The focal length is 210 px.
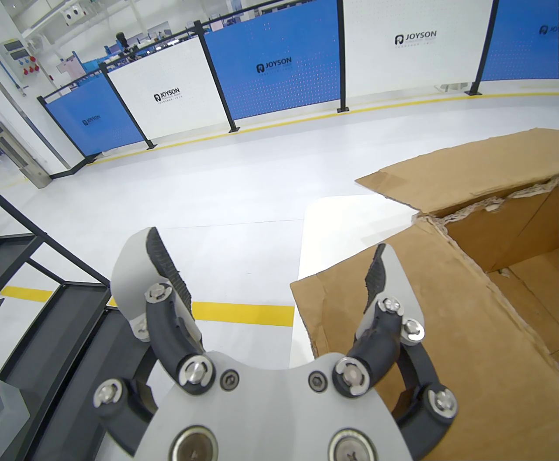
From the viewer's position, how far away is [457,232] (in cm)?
17.9

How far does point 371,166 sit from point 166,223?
1.684 m

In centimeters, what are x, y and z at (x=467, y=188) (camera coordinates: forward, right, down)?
(17.2, 17.1, -4.1)

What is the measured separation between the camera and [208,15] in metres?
4.292

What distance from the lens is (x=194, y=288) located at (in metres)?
1.193

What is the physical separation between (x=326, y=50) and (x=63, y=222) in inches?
130.08

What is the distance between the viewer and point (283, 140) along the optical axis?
2248 mm

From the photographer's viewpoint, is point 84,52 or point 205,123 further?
point 84,52

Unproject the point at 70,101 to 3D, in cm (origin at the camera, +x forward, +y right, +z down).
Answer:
(272.7, -287.4, -191.9)

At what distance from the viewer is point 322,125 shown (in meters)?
2.312

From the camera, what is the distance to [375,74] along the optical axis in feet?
7.149

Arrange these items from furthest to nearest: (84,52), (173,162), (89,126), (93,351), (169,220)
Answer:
(84,52), (89,126), (173,162), (169,220), (93,351)

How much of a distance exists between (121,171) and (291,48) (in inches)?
99.77

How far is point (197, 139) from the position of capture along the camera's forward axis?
9.429 ft

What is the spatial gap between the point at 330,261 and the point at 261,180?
1.555 metres

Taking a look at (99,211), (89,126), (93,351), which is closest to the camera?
(93,351)

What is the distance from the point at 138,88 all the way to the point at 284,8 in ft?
6.439

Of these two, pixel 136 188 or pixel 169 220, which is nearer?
pixel 169 220

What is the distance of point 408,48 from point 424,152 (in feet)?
4.335

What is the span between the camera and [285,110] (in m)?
2.569

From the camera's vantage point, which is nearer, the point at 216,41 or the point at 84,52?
the point at 216,41

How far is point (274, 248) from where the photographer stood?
4.173ft

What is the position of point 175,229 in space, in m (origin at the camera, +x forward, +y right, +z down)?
(1.587, -0.734, -0.045)
